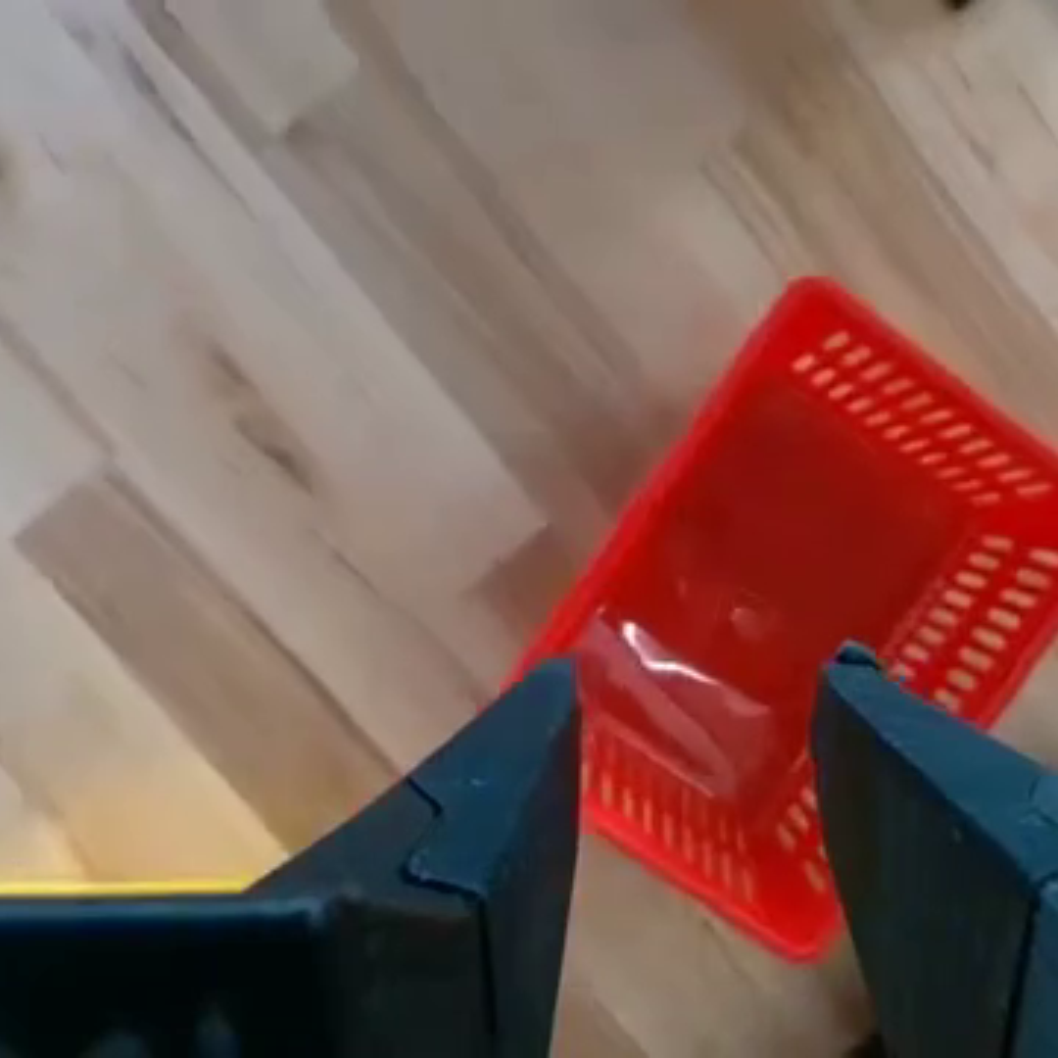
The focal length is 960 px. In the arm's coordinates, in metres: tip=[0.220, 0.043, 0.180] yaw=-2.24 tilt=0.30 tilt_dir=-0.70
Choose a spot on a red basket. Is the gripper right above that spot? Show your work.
Red basket: at (859, 512)
Going straight down, the gripper lands at: (636, 551)
Offset right in the image ≈ 0.072 m
Offset up in the image ≈ 0.012 m
Image right, in the arm's axes = (cos(yaw), sin(yaw)) = (cos(-2.24), sin(-2.24)) = (-0.620, -0.784)
Image up, in the arm's axes = (-sin(yaw), cos(yaw)) = (0.784, -0.620)
Move = offset right × image right + offset up × image up = 0.072 × (-0.620, -0.784) + 0.012 × (0.784, -0.620) = (-0.035, -0.064) m
Target = tip + move = (0.220, 0.043) + (-0.035, -0.064) = (0.185, -0.021) m
Distance to move = √((-0.035)² + (-0.064)²) = 0.073 m
Lined up (within 0.02 m)? 0.073 ≥ 0.02, so no
